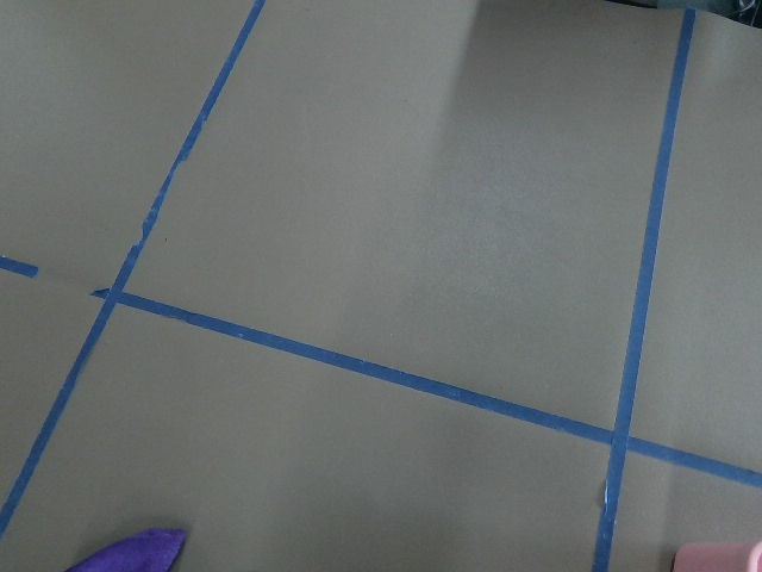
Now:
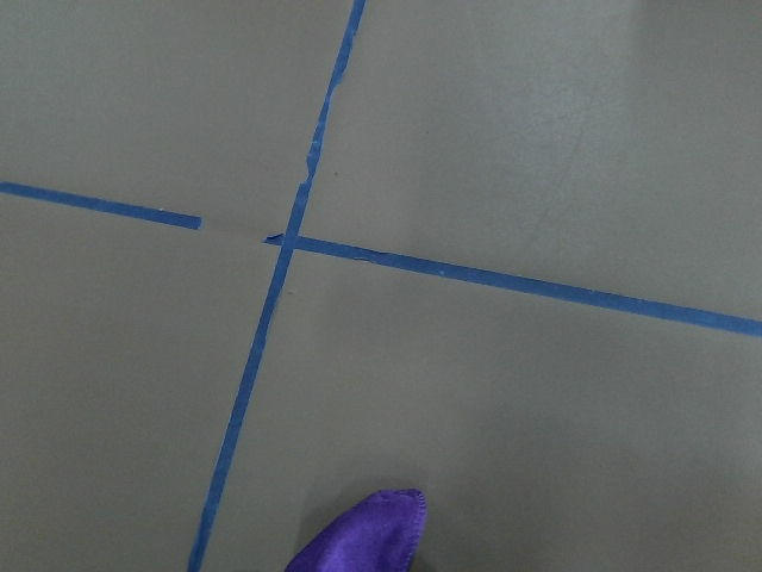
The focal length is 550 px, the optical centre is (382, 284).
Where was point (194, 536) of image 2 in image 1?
out of view
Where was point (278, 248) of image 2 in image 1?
[102, 301]
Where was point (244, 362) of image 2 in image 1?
[52, 402]
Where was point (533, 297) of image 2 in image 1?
[314, 362]
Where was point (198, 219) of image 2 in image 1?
[35, 268]
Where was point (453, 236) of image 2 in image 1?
[255, 303]
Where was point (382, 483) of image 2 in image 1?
[155, 522]
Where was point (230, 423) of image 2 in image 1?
[28, 458]
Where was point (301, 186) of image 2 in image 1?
[133, 247]
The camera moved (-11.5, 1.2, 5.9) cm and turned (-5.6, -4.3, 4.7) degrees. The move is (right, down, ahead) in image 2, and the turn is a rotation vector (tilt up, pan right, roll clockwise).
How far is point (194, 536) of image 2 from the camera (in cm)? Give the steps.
Same point in image 1: out of view, so can't triangulate
Estimated depth ≈ 35.4 cm
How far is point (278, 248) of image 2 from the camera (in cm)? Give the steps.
Same point in image 1: (102, 301)
Lens distortion: small
Corrected for the turn = (102, 301) rotated by (5.6, 4.3, -4.7) degrees = (152, 268)
Shift in x = 152 − 278 = -126 px
Pixels from centre = 152 − 382 = -230 px
Depth = (focal length × move right − pixels from centre × move ahead) / shift = (550 × (-11.5) − (-230) × 5.9) / (-126) = (-6325 − (-1357)) / (-126) = -4968 / (-126) = 39.4 cm
